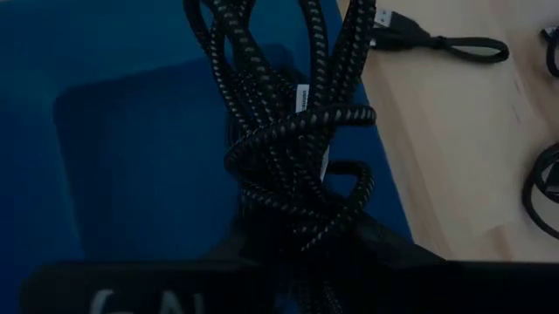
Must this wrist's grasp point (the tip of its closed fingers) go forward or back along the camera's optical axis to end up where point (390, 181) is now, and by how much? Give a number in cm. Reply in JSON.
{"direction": "forward", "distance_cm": 1.9}

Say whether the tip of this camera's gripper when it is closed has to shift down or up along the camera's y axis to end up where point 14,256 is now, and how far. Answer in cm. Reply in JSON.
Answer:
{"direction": "down", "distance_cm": 2.8}

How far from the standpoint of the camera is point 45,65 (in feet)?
0.53

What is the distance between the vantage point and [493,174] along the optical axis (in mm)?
209

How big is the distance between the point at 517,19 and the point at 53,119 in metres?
0.35

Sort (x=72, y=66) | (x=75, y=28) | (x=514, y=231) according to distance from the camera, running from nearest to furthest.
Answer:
(x=75, y=28)
(x=72, y=66)
(x=514, y=231)

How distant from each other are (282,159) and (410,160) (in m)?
0.15

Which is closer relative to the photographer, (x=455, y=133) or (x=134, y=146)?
(x=134, y=146)

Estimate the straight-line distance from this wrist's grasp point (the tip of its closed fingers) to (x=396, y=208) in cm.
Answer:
4.6

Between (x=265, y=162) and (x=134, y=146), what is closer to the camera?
(x=265, y=162)

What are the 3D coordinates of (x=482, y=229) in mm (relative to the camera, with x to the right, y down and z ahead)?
(146, 51, 203)

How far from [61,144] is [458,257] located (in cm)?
28.0

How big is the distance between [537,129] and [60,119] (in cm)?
34.5

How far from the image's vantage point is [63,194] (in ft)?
0.57

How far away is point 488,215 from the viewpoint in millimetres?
205

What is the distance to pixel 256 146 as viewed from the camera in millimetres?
83

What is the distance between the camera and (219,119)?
0.636ft

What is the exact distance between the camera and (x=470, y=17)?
224mm

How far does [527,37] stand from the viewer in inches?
8.95

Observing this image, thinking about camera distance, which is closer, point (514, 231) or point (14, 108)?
point (14, 108)

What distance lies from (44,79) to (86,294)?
0.19 m

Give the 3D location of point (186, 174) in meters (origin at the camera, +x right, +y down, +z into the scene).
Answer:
(-0.063, 0.009, 0.187)

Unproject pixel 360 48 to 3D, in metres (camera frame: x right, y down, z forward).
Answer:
(0.024, -0.033, 0.084)

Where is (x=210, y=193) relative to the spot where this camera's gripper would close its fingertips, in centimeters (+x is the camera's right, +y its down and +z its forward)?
(-5.7, 0.3, 7.7)

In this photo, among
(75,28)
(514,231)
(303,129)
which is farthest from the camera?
(514,231)

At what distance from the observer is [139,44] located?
0.17 m

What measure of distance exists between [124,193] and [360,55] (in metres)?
0.17
